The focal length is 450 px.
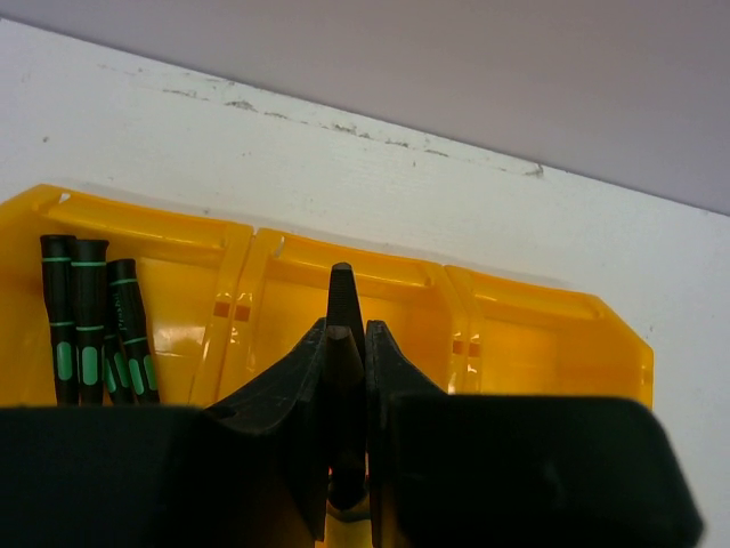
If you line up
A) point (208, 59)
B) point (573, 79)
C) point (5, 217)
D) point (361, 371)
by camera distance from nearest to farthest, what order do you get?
point (361, 371) < point (5, 217) < point (573, 79) < point (208, 59)

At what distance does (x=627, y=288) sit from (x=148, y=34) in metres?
0.393

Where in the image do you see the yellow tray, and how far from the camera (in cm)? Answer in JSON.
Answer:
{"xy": [525, 344], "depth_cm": 32.3}

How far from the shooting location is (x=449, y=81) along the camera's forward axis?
285 millimetres

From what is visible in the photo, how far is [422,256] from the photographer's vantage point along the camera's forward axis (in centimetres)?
31.9

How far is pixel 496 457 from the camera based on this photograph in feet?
0.104

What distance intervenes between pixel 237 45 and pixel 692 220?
0.393 metres

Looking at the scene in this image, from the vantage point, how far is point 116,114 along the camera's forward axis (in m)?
0.285

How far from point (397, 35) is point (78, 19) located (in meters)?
0.201

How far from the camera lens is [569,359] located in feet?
1.017

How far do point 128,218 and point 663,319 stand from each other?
0.396 m

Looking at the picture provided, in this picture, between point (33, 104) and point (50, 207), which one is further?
point (33, 104)

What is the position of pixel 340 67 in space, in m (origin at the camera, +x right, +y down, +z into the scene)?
(-0.018, -0.137, 0.286)

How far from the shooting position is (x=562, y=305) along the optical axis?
29.5cm

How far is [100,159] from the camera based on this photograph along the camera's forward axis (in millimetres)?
279

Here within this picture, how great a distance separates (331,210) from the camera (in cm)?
30.9

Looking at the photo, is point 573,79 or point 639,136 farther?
point 639,136

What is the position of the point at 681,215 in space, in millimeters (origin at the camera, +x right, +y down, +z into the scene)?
(272, -56, 382)
